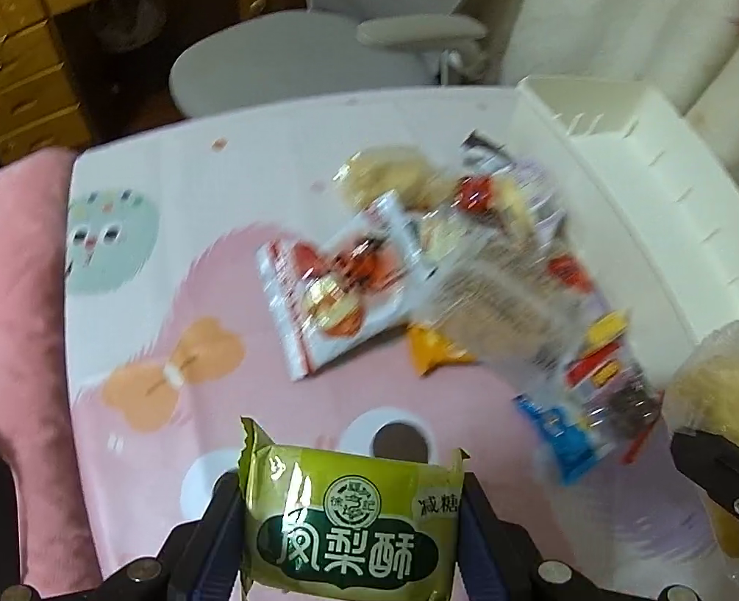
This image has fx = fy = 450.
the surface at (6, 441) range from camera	0.36 m.
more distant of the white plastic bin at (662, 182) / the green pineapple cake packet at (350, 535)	The white plastic bin.
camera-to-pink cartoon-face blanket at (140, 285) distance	0.33 m.
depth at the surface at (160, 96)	1.39 m.
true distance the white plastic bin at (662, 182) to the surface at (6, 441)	0.84 m.
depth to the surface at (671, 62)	0.41 m.
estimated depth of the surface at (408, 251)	0.33 m.
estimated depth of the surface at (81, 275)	0.33 m.
